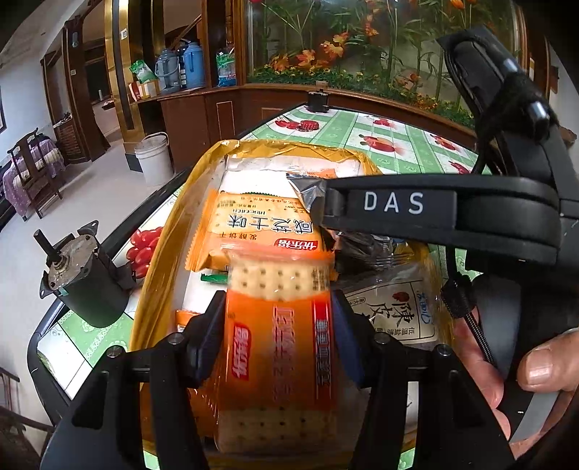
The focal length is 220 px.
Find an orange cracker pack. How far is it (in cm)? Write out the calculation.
Location: (264, 221)
Edge pixels: (196, 231), (315, 229)
Apparent size = √((315 − 196)² + (231 − 229)²) = 119 px
Actual size ≈ 8.5 cm
Distance = focal length × actual size / apparent size = 220 × 8.5 / 119 = 15.7 cm
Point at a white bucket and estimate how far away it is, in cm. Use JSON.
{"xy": [151, 152], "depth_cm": 146.5}
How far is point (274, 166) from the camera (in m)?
0.270
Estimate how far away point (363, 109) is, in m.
1.022
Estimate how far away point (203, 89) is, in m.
1.169
